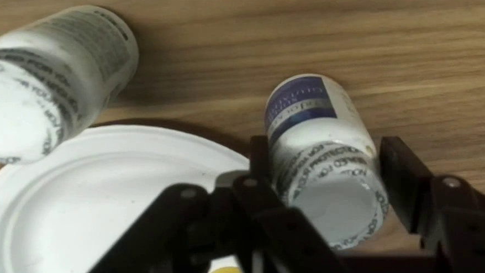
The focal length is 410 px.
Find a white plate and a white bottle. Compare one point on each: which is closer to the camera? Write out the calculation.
White plate: pixel (60, 204), depth ≈ 24.8 cm
White bottle: pixel (26, 95), depth ≈ 13.2 cm
Comparison: 13.2 < 24.8
Closer to the camera: white bottle
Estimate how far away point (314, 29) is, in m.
0.203
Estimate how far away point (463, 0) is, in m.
0.195
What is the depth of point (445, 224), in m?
0.097
